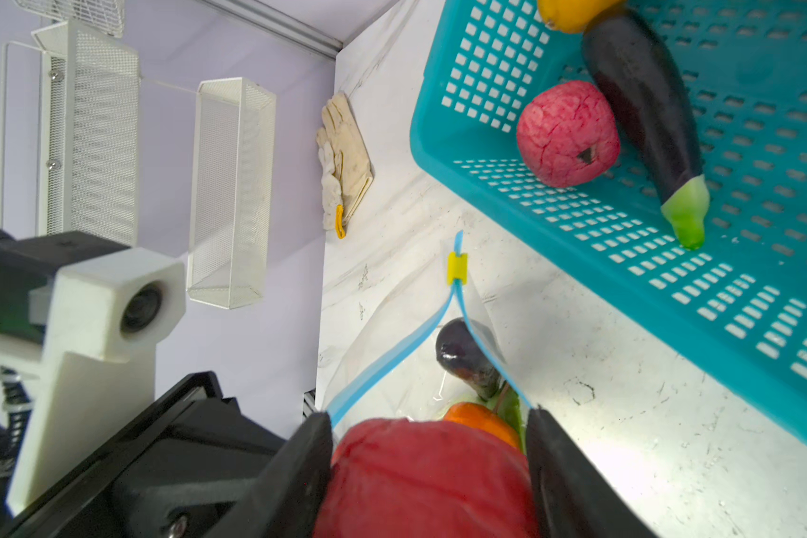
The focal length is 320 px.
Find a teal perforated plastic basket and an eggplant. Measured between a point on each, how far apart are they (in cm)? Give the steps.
Teal perforated plastic basket: pixel (768, 304), depth ~ 15.5 cm
Eggplant: pixel (629, 60), depth ~ 20.4 cm
Offset across the image ~ 14.3 cm
Depth offset = 20.4 - 15.5 = 4.9 cm
Straight-line distance = sqrt(offset across the image**2 + depth offset**2) = sqrt(14.3**2 + 4.9**2) = 15.1 cm
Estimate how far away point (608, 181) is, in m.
0.250
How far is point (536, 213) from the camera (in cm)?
19.6
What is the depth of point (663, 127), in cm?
19.7
